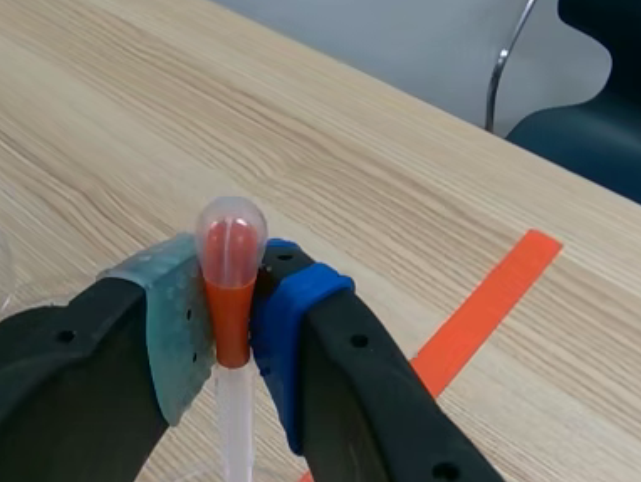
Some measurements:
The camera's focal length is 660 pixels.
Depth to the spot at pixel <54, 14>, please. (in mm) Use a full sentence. The camera is separated from the spot at pixel <54, 14> by 510 mm.
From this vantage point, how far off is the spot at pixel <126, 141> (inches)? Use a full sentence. The range from the camera to the spot at pixel <126, 141> is 15.9 in.
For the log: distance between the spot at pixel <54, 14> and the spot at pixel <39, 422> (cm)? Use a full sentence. The segment joining the spot at pixel <54, 14> and the spot at pixel <39, 422> has a length of 51.4 cm.
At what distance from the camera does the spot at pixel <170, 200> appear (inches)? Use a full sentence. In this image, the depth of the spot at pixel <170, 200> is roughly 14.5 in.
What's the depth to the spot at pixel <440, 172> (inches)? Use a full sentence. The spot at pixel <440, 172> sits 15.9 in from the camera.
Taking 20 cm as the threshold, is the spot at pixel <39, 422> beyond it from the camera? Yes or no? No.
